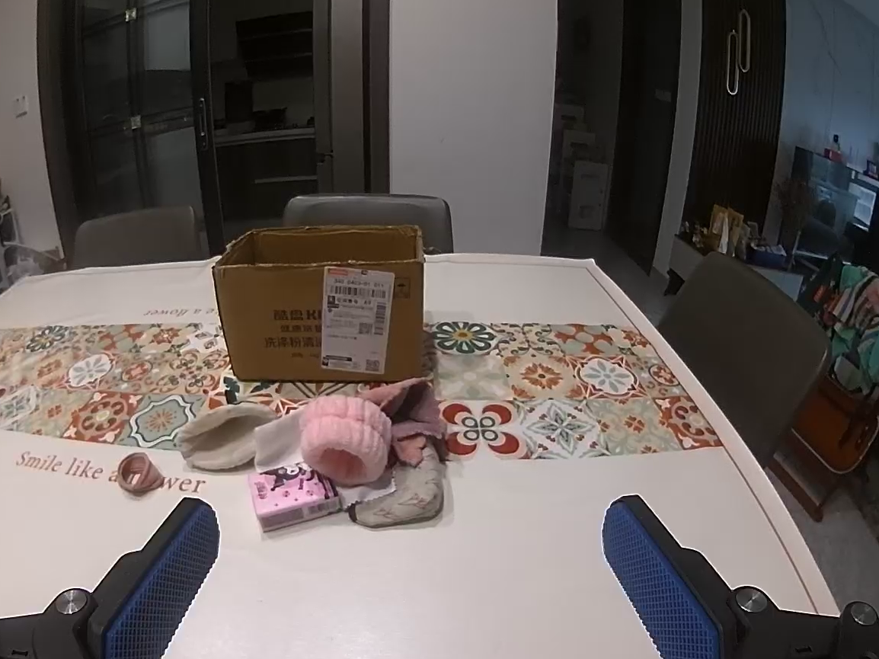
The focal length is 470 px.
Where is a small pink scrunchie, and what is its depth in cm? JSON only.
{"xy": [346, 430], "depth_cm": 36.1}
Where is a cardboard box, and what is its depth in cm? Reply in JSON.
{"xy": [316, 303], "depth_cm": 49.0}
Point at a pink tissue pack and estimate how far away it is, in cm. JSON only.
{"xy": [286, 496], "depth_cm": 36.7}
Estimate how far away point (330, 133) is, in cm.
171.0
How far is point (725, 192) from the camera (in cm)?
219.7
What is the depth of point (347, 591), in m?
0.321
